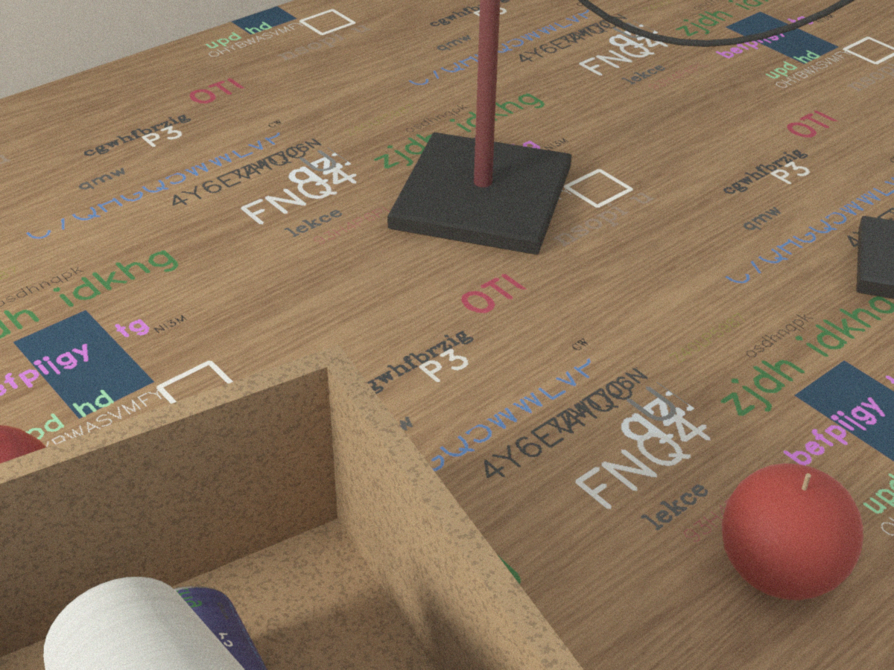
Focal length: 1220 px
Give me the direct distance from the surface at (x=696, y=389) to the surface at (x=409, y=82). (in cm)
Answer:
43.8cm
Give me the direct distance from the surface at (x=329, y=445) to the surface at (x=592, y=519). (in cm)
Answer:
16.1cm
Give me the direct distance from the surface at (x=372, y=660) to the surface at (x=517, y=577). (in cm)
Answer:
9.5cm
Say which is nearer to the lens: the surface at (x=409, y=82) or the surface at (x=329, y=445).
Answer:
the surface at (x=329, y=445)
